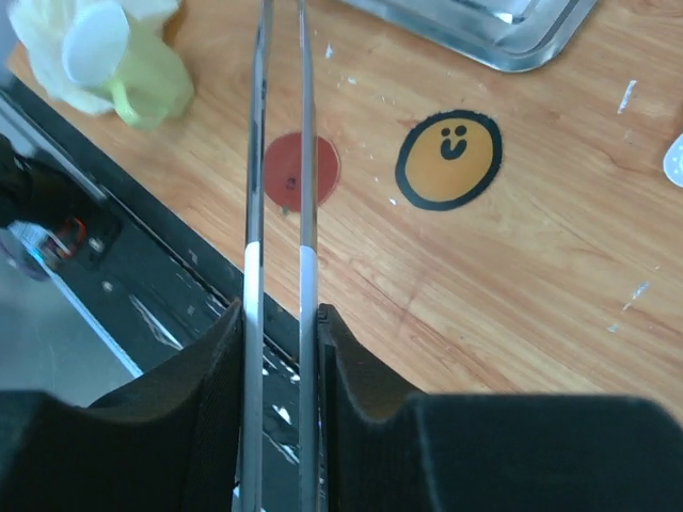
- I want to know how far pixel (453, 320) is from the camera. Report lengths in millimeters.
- approx. 377 mm
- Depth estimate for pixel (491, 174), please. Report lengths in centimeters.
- approx. 37.8 cm
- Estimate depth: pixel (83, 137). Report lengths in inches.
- approx. 22.3 in
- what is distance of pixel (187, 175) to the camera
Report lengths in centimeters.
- approx. 49.2 cm
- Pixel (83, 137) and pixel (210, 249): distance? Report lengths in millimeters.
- approx. 264 mm
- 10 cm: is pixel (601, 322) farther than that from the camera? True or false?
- true
